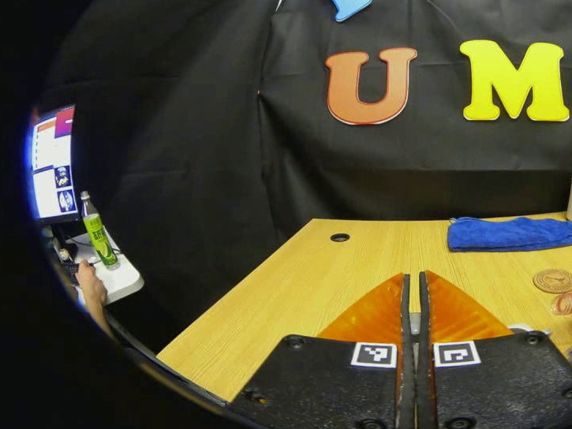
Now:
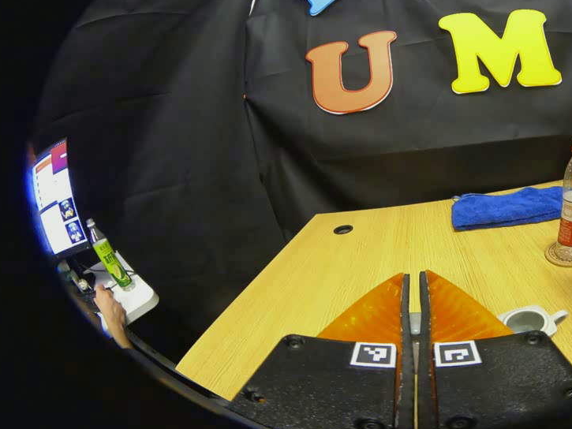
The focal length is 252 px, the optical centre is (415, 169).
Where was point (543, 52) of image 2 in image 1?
[555, 87]
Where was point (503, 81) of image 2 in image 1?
[513, 112]
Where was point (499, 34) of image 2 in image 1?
[516, 65]
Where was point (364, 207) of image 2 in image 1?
[361, 218]
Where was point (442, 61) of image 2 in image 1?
[457, 86]
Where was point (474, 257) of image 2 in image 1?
[467, 277]
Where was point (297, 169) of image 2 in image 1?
[300, 172]
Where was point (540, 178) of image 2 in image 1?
[535, 210]
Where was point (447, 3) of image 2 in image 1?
[471, 28]
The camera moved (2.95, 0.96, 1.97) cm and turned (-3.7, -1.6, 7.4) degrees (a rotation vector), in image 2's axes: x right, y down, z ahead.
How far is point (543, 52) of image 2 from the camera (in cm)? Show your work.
Same point in image 1: (555, 87)
Lens distortion: too large to triangulate
Depth by eye ≈ 61.9 cm
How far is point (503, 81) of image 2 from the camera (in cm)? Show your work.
Same point in image 1: (513, 112)
Lens distortion: too large to triangulate
Depth by eye ≈ 66.2 cm
